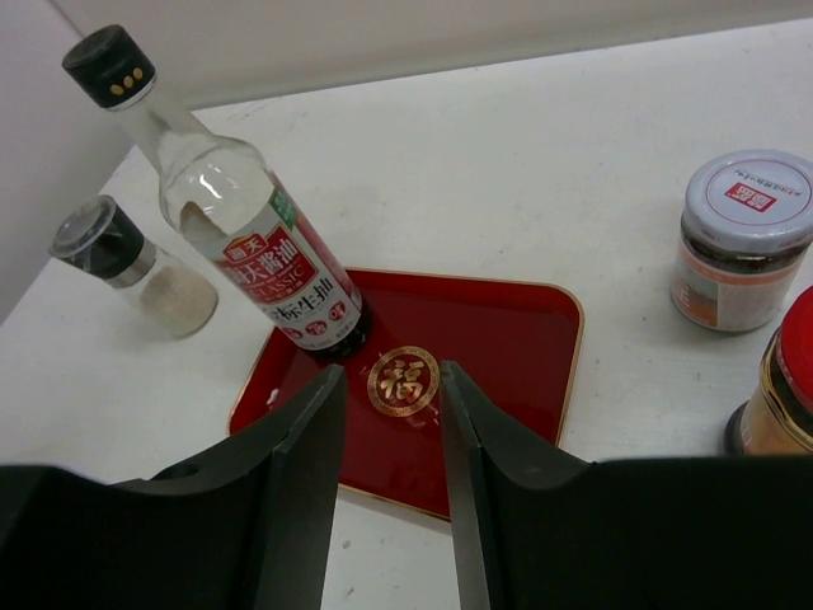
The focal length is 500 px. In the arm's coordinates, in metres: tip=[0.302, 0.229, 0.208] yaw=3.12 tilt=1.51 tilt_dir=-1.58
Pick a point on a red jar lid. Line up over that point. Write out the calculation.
Red jar lid: pixel (794, 355)
Where the gripper would land: (511, 521)
Error right in the image ~ 0.123 m
Error up in the image ~ 0.012 m
Image right, in the arm's axes = (cos(yaw), sin(yaw)) = (cos(3.12), sin(3.12)) = (-1.000, 0.022)
Image up, in the arm's axes = (-sin(yaw), cos(yaw)) = (-0.022, -1.000)
Move = error right * image right + error up * image up = 0.123 * (-1.000, 0.022) + 0.012 * (-0.022, -1.000) = (-0.123, -0.009) m
Target = tip + move = (0.302, 0.229) + (-0.123, -0.009) = (0.179, 0.220) m
Distance to move = sqrt((-0.123)**2 + (-0.009)**2) = 0.123 m
Lined up already (within 0.02 m)? 0.123 >= 0.02, so no
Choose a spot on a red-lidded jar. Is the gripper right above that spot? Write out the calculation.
Red-lidded jar: pixel (771, 425)
Where the gripper would land: (511, 521)
Error right in the image ~ 0.121 m
Error up in the image ~ 0.005 m
Image right, in the arm's axes = (cos(yaw), sin(yaw)) = (cos(3.12), sin(3.12)) = (-1.000, 0.022)
Image up, in the arm's axes = (-sin(yaw), cos(yaw)) = (-0.022, -1.000)
Move = error right * image right + error up * image up = 0.121 * (-1.000, 0.022) + 0.005 * (-0.022, -1.000) = (-0.121, -0.002) m
Target = tip + move = (0.302, 0.229) + (-0.121, -0.002) = (0.181, 0.227) m
Distance to move = sqrt((-0.121)**2 + (-0.002)**2) = 0.121 m
Lined up (within 0.02 m)? 0.121 >= 0.02, so no
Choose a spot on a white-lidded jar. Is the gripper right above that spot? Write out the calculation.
White-lidded jar: pixel (746, 221)
Where the gripper would land: (511, 521)
Error right in the image ~ 0.148 m
Error up in the image ~ 0.102 m
Image right, in the arm's axes = (cos(yaw), sin(yaw)) = (cos(3.12), sin(3.12)) = (-1.000, 0.022)
Image up, in the arm's axes = (-sin(yaw), cos(yaw)) = (-0.022, -1.000)
Move = error right * image right + error up * image up = 0.148 * (-1.000, 0.022) + 0.102 * (-0.022, -1.000) = (-0.150, -0.099) m
Target = tip + move = (0.302, 0.229) + (-0.150, -0.099) = (0.152, 0.130) m
Distance to move = sqrt((-0.150)**2 + (-0.099)**2) = 0.180 m
Lined up (within 0.02 m)? 0.180 >= 0.02, so no
